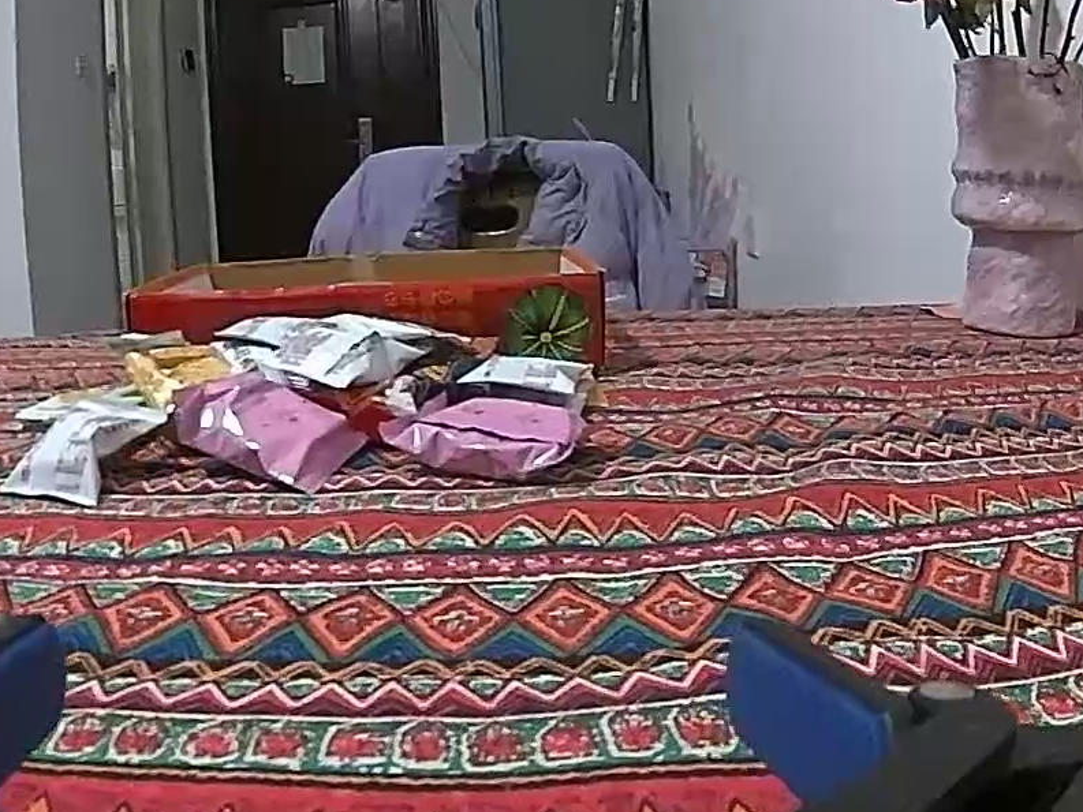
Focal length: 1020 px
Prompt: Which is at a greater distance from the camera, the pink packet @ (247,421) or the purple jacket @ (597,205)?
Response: The purple jacket.

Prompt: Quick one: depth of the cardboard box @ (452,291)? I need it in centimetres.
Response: 65.8 cm.

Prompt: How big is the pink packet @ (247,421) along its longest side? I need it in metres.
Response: 0.089 m.

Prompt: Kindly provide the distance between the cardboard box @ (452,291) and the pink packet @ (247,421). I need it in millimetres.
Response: 216 mm.

